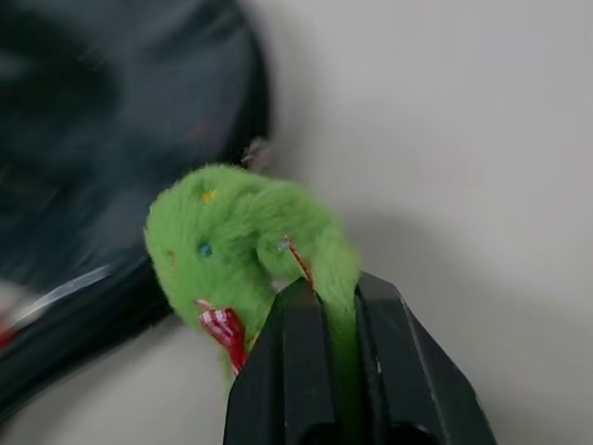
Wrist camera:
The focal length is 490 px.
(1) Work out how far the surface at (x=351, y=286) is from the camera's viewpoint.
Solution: 0.084 m.
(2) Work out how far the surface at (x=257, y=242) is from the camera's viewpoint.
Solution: 0.099 m.
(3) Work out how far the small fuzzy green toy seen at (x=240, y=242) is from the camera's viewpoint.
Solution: 0.098 m.
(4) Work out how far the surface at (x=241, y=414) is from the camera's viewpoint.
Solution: 0.062 m.
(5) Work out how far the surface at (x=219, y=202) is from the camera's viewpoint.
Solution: 0.098 m.
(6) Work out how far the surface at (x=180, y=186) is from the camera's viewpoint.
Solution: 0.103 m.
